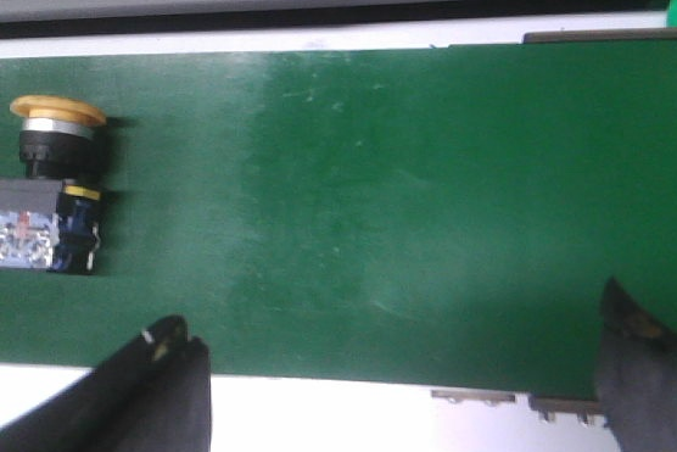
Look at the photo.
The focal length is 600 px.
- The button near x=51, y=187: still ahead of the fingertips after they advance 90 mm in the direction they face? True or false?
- true
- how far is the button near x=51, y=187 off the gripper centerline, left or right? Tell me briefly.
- Laterally, the button near x=51, y=187 lies away from the gripper tips by 144 mm left.
